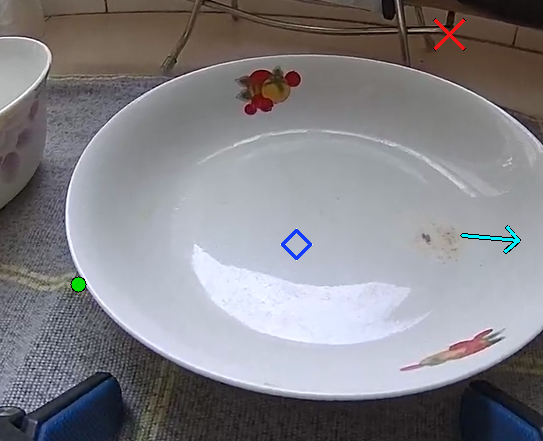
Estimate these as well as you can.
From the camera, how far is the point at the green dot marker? about 181mm
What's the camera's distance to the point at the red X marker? about 362mm
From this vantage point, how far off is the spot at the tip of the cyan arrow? about 173mm
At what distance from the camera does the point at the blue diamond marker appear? about 192mm
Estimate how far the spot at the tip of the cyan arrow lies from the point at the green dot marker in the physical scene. about 158mm
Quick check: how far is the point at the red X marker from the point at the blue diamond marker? about 258mm
